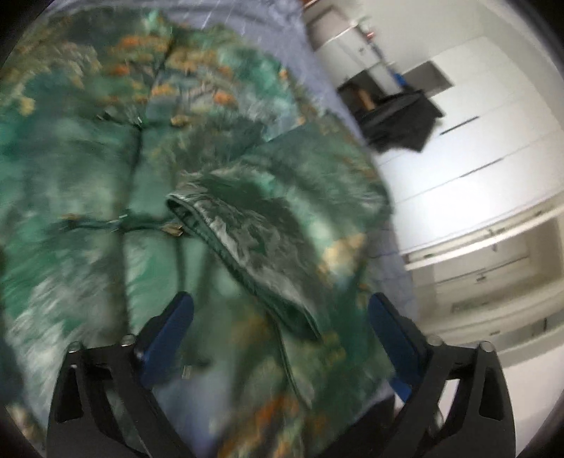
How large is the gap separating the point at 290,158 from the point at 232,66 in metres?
0.178

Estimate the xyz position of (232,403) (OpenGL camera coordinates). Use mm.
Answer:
(-29, -102, -100)

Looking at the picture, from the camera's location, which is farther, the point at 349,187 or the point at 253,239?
the point at 349,187

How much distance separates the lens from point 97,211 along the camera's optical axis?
0.318 ft

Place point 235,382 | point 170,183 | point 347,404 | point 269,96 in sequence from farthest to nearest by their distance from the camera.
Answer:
point 269,96
point 347,404
point 170,183
point 235,382

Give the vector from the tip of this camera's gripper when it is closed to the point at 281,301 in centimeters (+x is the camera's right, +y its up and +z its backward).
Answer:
(0.1, -0.8, -0.1)

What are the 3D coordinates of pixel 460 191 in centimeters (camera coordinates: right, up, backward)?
(161.4, 37.6, -145.1)

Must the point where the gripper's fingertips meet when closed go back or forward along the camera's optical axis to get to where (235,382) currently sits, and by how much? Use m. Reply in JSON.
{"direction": "back", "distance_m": 0.022}

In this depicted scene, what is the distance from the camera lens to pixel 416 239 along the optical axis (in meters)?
1.802

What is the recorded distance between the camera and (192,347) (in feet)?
0.346

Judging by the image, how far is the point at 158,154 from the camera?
0.458 ft

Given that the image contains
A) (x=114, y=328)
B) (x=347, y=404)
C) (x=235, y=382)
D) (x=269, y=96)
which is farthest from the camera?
(x=269, y=96)

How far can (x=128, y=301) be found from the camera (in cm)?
9.5

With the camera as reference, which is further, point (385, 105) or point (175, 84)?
point (385, 105)

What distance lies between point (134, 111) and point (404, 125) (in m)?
2.013

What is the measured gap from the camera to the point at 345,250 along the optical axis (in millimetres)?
182

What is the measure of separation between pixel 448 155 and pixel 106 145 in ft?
7.523

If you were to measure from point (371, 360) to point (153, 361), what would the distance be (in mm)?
235

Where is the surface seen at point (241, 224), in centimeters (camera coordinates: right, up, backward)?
(-2.5, 0.5, -14.0)

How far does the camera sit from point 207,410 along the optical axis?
90 mm

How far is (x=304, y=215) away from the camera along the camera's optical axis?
6.83 inches

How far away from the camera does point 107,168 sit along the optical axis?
0.109 m

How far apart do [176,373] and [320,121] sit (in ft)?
0.991

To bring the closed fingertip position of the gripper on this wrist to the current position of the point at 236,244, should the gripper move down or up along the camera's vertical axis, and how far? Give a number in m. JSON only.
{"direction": "up", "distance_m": 0.028}

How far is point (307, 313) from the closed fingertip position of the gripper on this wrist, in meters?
0.023

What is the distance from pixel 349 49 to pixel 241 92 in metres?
1.621

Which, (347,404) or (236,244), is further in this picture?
(347,404)
